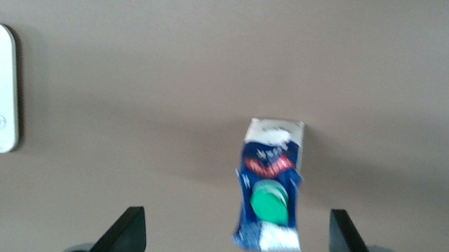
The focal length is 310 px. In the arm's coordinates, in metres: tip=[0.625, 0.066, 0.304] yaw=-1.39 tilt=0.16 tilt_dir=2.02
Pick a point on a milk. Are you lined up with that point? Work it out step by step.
Milk: at (272, 195)
Spot straight below the gripper: (282, 111)
Gap right in the image ≈ 0.005 m, after correcting for the viewing angle (in raw pixels, the point is left of the landing spot)
Gap up in the image ≈ -0.032 m
Image right, in the arm's axes = (cos(yaw), sin(yaw)) = (cos(-1.39), sin(-1.39)) = (0.180, -0.984)
Image up, in the arm's axes = (-sin(yaw), cos(yaw)) = (0.984, 0.180)
Move = gap right * image right + gap up * image up = 0.005 * (0.180, -0.984) + (-0.032) * (0.984, 0.180) = (-0.031, -0.011) m
New position = tip + move = (0.625, 0.066) + (-0.031, -0.011) = (0.594, 0.055) m
Length of the move = sqrt((-0.031)^2 + (-0.011)^2) = 0.033 m
Lined up (within 0.02 m)? 0.033 >= 0.02, so no
